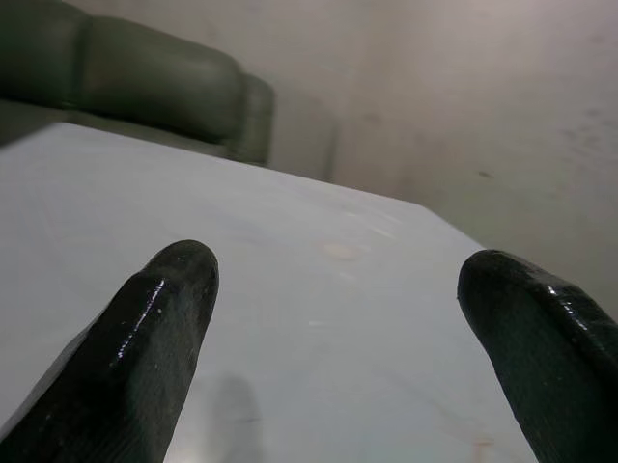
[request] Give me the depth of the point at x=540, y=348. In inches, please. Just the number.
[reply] 2.8
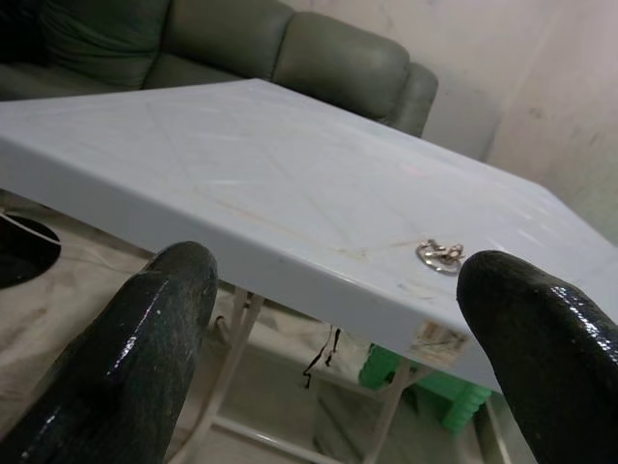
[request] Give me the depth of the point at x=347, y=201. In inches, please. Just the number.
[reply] 16.2
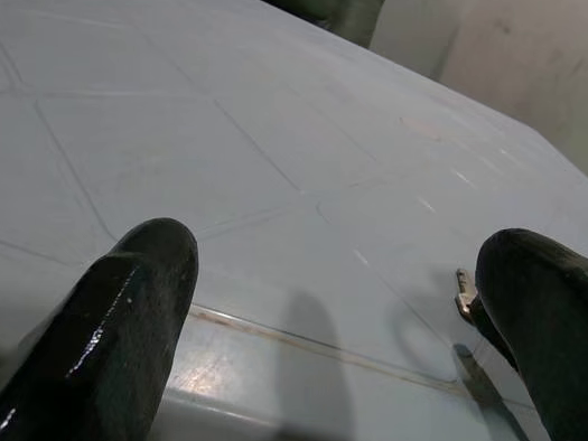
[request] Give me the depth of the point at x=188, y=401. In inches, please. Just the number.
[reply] 4.7
